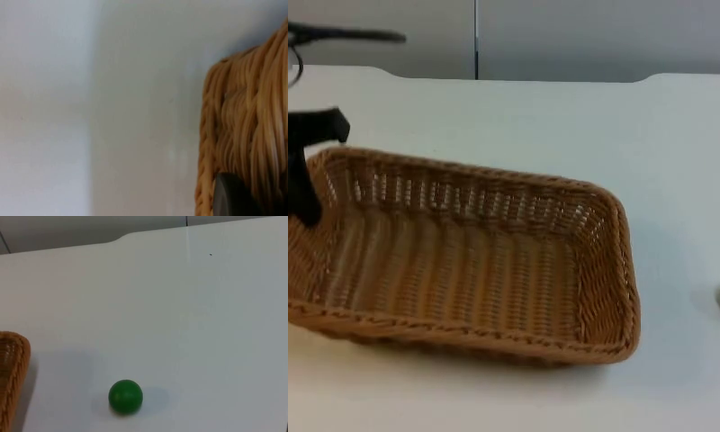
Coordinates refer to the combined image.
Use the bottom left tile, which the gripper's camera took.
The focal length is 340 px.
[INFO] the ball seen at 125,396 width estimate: 4.3 cm
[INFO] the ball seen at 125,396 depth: 42.4 cm
